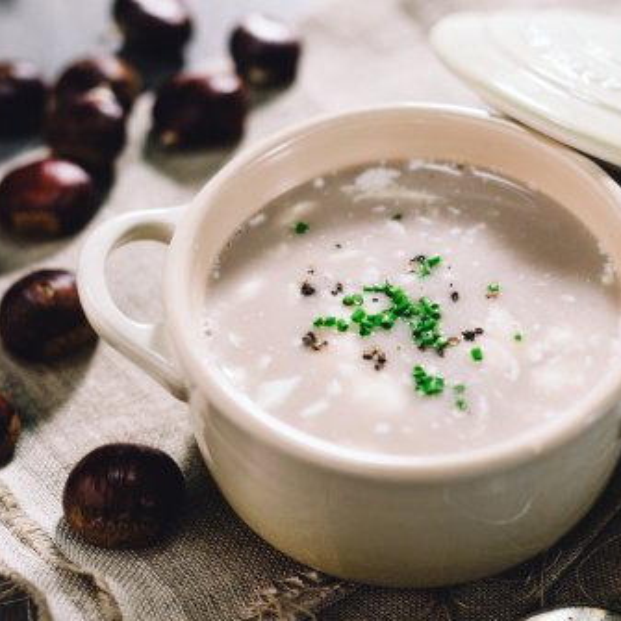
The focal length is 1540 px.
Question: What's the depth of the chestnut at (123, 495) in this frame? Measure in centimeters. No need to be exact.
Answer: 33

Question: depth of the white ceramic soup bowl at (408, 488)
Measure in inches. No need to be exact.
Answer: 12

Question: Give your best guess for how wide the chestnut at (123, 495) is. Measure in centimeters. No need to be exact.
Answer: 3

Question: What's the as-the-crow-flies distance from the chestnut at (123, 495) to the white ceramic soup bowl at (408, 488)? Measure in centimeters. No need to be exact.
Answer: 7

